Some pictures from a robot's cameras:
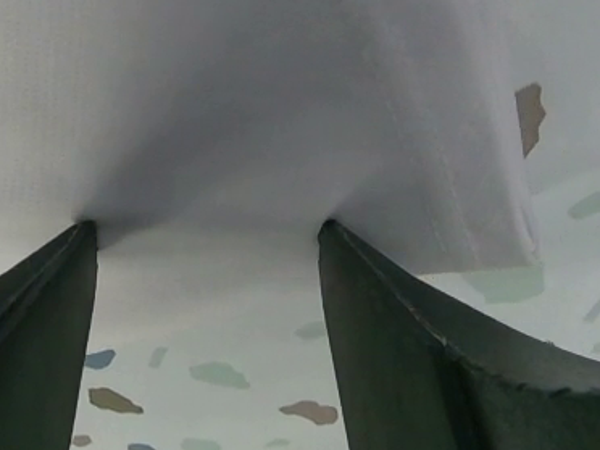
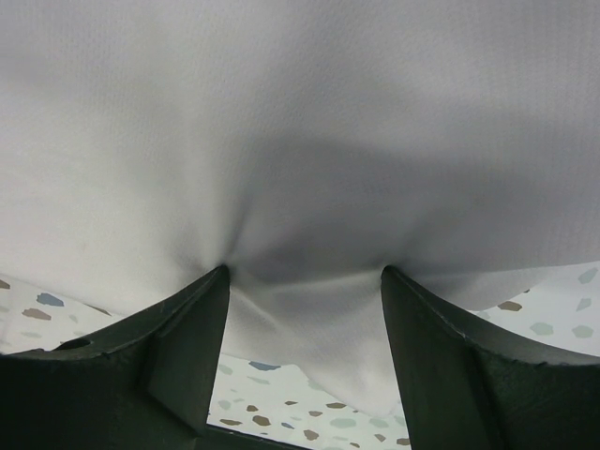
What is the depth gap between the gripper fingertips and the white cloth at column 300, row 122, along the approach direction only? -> 15 mm.
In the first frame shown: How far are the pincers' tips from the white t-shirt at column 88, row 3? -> 62 mm.
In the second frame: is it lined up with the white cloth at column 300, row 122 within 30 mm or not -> Nope.
